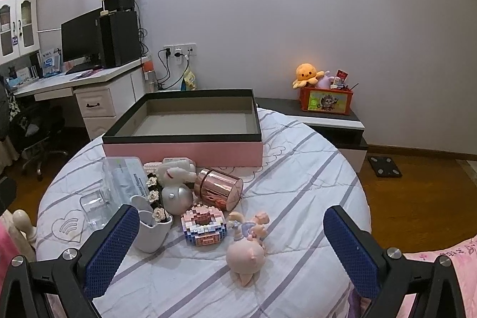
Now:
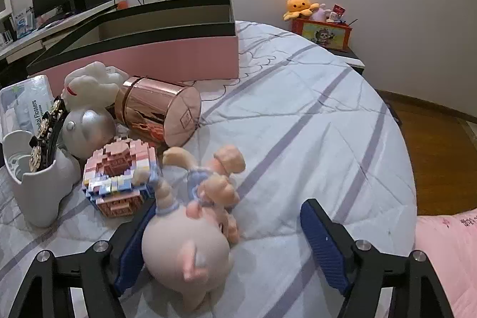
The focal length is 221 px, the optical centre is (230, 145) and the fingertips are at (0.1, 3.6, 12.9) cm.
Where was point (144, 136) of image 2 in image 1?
[212, 204]
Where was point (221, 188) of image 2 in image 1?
[261, 229]
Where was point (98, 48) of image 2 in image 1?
[171, 139]
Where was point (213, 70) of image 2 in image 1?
[246, 161]
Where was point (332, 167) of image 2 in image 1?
[314, 220]
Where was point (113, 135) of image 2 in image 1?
[192, 201]
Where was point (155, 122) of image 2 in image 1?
[220, 196]
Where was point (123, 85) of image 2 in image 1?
[200, 174]
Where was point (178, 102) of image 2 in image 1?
[234, 188]
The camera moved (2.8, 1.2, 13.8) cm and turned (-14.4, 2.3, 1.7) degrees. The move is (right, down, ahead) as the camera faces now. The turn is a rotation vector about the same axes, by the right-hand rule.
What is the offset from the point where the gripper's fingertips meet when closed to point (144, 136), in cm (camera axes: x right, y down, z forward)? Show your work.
Same point in image 1: (212, 204)
Lens distortion: small
Corrected for the turn = (212, 204) rotated by (14.4, -2.3, -1.7) degrees = (205, 148)
Shift in x = 205 − 144 = 61 px
Pixels from centre = 205 − 230 = -25 px
Depth = (focal length × move right − pixels from centre × move ahead) ÷ shift = (221 × 2.8 − (-25) × 13.8) ÷ 61 = (618.8 − (-345)) ÷ 61 = 963.8 ÷ 61 = 15.8 cm
Right of the camera ≈ -6.4 cm
Down from the camera ≈ -0.6 cm
From the fingertips = (right, down, depth) − fingertips = (-6.4, -0.6, 15.8) − (0.1, 3.6, 12.9) = (-6.5, -4.2, 2.9) cm
Would the fingertips close on that exact spot? no
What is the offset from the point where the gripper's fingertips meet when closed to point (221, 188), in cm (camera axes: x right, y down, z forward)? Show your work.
Same point in image 1: (261, 229)
Lens distortion: too large to triangulate
Depth by eye ≈ 9.2 cm
Right of the camera = (x − centre x) × depth ÷ focal length = (221 − 230) × 9.2 ÷ 221 = -0.4 cm
Down from the camera = (y − centre y) × depth ÷ focal length = (188 − 145) × 9.2 ÷ 221 = 1.8 cm
From the fingertips = (right, down, depth) − fingertips = (-0.4, 1.8, 9.2) − (0.1, 3.6, 12.9) = (-0.5, -1.8, -3.7) cm
Would the fingertips close on that exact spot? no
